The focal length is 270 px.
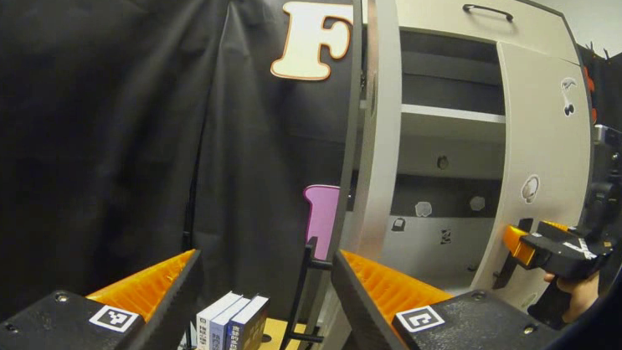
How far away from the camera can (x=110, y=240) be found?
0.408 meters

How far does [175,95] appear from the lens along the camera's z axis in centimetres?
50.9

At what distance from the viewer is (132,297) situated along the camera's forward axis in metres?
0.083

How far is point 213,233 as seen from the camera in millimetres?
667

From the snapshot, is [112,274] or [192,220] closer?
[112,274]

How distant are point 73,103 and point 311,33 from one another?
0.609 m

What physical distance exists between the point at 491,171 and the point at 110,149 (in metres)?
0.855

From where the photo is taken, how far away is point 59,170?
0.916 ft

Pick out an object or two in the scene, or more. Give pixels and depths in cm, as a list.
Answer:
- cabinet (446, 18): 32.2 cm

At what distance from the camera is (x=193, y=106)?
0.572m

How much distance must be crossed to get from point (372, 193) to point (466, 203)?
59.0 centimetres

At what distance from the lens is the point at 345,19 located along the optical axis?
1.985 ft

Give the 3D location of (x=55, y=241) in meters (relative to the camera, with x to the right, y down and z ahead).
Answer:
(-0.408, 0.155, 0.281)

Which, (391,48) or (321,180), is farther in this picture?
(321,180)

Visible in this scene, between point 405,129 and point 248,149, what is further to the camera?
point 248,149

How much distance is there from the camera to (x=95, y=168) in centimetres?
35.2

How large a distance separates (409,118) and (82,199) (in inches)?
23.42

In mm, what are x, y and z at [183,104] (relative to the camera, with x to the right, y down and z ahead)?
(-290, -179, 540)
